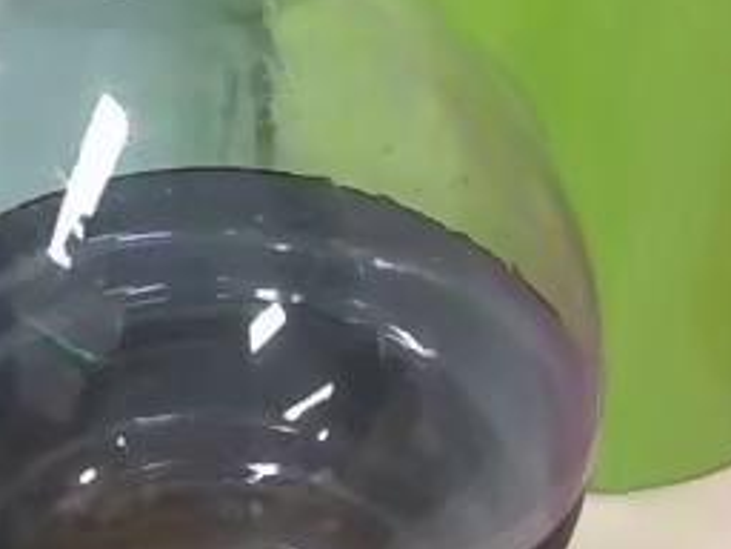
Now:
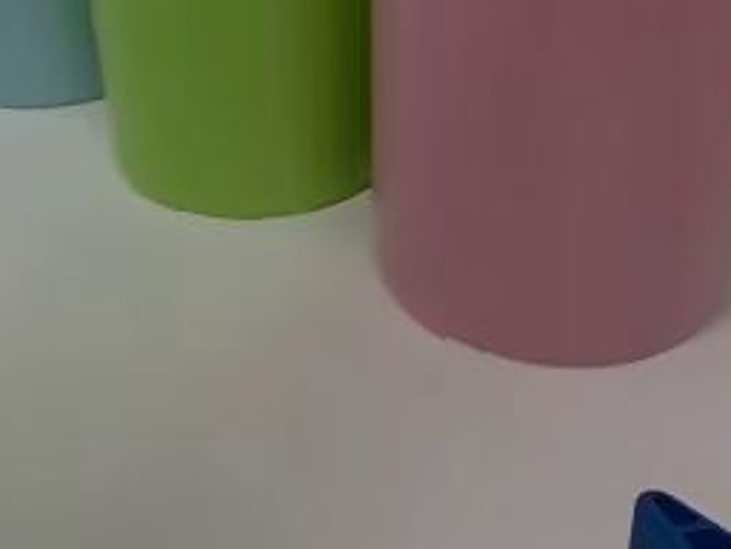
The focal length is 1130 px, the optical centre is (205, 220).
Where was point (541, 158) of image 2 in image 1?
out of view
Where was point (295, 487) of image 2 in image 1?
out of view
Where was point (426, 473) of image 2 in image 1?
out of view
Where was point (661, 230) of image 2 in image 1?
out of view
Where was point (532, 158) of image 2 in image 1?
out of view
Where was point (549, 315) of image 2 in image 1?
out of view
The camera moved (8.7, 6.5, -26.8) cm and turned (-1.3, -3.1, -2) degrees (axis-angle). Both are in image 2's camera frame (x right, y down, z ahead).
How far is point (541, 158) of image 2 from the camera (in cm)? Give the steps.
Same point in image 1: out of view, so can't triangulate
Estimated depth ≈ 39.0 cm
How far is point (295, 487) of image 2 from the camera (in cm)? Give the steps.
Same point in image 1: out of view, so can't triangulate
Estimated depth ≈ 39.6 cm
